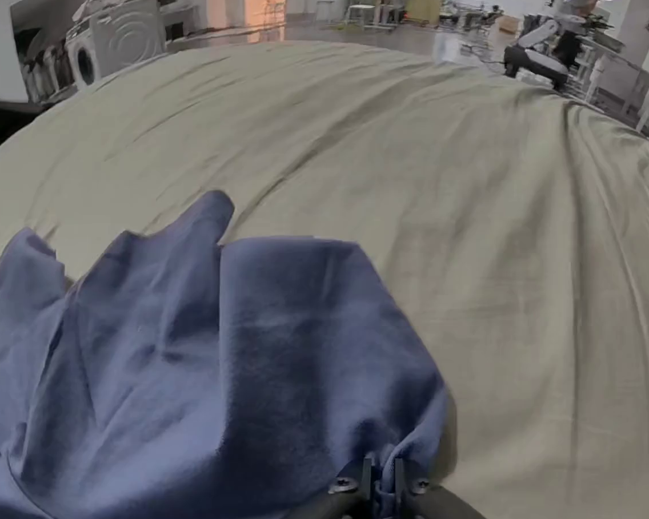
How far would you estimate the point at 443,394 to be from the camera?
10.6 centimetres

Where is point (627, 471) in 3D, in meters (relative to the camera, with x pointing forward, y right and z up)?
(0.075, 0.130, -0.087)

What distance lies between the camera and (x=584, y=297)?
0.144 meters

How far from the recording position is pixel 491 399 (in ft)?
0.360

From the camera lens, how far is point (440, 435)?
0.314ft

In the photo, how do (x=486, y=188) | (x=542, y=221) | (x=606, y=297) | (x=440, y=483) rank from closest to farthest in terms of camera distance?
1. (x=440, y=483)
2. (x=606, y=297)
3. (x=542, y=221)
4. (x=486, y=188)

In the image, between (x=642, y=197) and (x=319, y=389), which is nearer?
(x=319, y=389)

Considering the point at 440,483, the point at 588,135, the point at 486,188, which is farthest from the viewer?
the point at 588,135

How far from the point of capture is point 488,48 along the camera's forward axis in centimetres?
380.8

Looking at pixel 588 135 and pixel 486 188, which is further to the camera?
pixel 588 135

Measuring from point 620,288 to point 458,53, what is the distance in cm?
444.9

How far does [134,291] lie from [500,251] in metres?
0.199

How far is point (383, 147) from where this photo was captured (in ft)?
0.844

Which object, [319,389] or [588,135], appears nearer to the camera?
[319,389]

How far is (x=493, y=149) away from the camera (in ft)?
0.869

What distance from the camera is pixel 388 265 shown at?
0.163 m

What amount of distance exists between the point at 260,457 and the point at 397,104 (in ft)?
1.174

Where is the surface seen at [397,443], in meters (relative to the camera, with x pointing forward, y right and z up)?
(0.095, 0.023, -0.061)

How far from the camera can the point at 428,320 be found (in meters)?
0.138

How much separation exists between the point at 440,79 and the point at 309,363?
496 mm

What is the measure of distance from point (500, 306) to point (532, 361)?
0.106 feet

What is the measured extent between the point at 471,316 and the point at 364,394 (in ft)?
0.225

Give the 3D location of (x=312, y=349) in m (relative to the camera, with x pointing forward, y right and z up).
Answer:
(0.115, -0.005, -0.032)
